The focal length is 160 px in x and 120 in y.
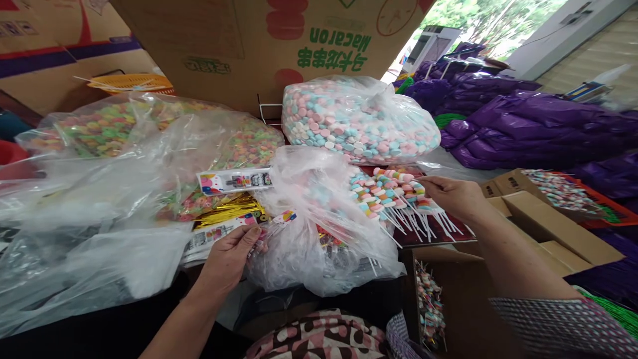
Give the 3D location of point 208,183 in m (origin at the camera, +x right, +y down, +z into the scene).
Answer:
(-0.220, 0.010, 0.316)

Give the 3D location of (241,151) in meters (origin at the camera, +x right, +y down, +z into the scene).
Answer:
(-0.208, -0.103, 0.429)

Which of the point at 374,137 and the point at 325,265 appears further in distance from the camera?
the point at 374,137

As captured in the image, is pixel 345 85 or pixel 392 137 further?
pixel 345 85

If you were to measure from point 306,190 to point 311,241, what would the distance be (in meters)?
0.124

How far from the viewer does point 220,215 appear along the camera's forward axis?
33.6cm

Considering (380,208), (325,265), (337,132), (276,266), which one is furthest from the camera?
(337,132)

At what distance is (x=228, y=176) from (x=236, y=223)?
0.132 metres

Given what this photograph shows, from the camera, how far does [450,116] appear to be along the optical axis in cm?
191.0

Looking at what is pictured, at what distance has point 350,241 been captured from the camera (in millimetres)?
289

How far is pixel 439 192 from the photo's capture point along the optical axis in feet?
0.894

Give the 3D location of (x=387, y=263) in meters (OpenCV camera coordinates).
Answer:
(0.131, 0.206, 0.290)

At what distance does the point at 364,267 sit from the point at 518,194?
49.02 inches

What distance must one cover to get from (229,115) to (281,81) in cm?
22.2

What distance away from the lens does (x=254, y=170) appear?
0.342 metres

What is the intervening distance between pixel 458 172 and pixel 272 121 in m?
2.007

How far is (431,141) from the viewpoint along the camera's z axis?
1.471ft

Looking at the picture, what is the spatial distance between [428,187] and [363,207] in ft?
0.444

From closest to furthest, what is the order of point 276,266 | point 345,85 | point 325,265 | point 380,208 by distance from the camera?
point 276,266 < point 325,265 < point 380,208 < point 345,85

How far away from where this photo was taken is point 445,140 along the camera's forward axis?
1.753m

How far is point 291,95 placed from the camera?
1.388 ft

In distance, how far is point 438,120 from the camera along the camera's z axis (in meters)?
1.980

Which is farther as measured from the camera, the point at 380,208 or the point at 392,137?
the point at 392,137
